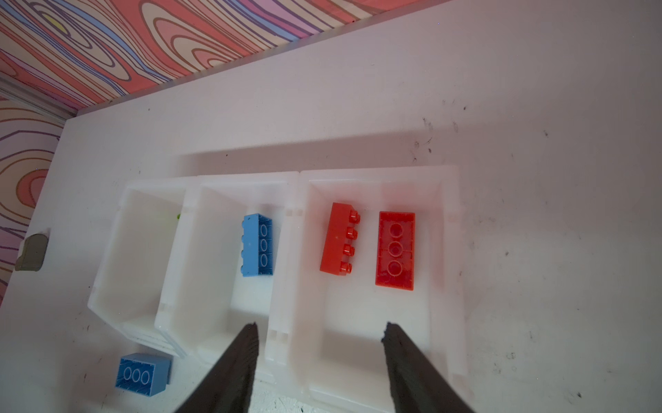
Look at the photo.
In image pixels, stepping by dx = x of the red lego near (x=394, y=274) minus x of the blue lego near (x=258, y=253) moves you which way, left or right?
right

Camera's view: is leftward or rightward the way to push the blue lego near (x=258, y=253) so it ends up touching the red lego near (x=394, y=274)?
rightward

